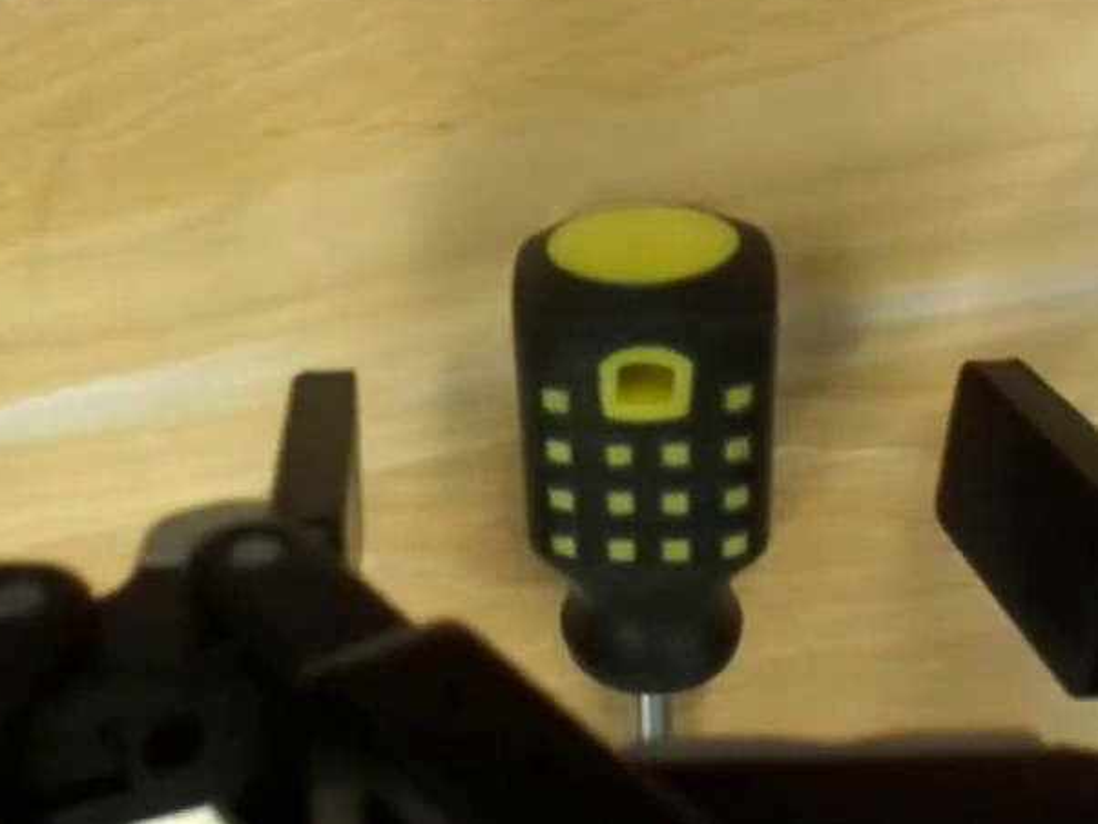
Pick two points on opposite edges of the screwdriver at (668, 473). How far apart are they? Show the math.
True size ≈ 3.1 cm
Edge pixels: (524, 473), (770, 473)
Size in pixels = 770 - 524 = 246 px
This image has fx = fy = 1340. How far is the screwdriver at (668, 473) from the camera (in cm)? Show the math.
Distance from the camera = focal length × true size / size in pixels = 1340 × 3.1 / 246 = 16.9 cm
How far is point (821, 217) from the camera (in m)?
0.187
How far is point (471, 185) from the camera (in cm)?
19.0
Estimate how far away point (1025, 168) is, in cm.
18.3
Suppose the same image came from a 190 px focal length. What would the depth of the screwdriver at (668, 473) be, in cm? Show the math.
Distance from the camera = focal length × true size / size in pixels = 190 × 3.1 / 246 = 2.4 cm
